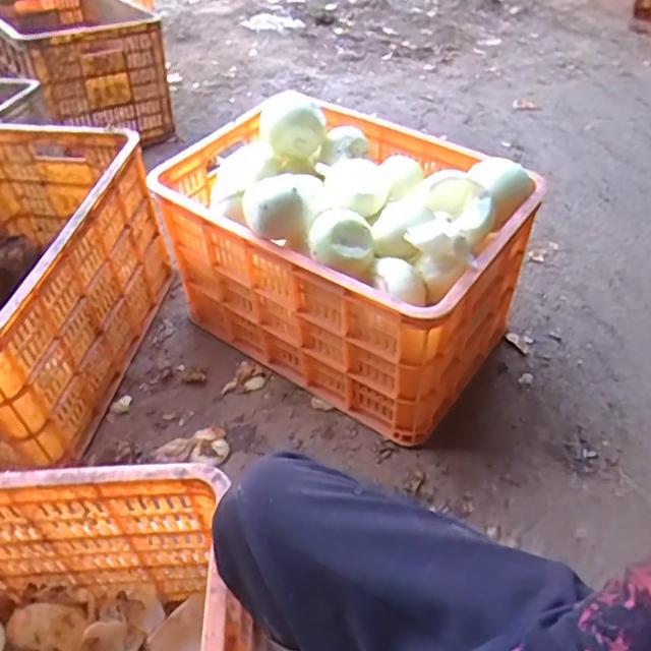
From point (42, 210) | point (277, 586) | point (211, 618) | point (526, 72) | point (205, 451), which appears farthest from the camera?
point (526, 72)

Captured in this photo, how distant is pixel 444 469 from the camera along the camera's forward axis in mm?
883

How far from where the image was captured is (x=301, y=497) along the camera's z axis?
0.454 meters

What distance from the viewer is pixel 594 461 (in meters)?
0.882

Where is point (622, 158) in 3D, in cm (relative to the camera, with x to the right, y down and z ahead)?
(66.8, -37.7, 134.3)

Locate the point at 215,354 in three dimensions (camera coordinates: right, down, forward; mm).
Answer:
(-196, 52, 1059)

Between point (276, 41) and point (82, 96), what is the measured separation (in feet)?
2.773

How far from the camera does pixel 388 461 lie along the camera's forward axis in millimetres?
905

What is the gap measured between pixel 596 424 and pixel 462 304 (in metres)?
0.357

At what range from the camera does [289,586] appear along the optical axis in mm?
419

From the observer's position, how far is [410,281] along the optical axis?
0.769 meters

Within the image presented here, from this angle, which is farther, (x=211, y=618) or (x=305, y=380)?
(x=305, y=380)

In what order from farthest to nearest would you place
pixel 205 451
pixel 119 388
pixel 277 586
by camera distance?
1. pixel 119 388
2. pixel 205 451
3. pixel 277 586

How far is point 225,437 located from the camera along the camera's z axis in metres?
0.937

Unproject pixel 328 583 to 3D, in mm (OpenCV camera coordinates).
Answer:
(2, 178, 412)

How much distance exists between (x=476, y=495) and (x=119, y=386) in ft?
2.012

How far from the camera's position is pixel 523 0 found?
192.8 cm

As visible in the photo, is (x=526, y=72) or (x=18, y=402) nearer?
(x=18, y=402)

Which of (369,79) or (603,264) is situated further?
(369,79)

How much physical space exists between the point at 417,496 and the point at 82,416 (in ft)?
1.734

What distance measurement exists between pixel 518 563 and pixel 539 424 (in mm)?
567

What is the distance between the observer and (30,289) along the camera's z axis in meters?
0.760

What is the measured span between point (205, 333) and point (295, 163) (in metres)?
0.346
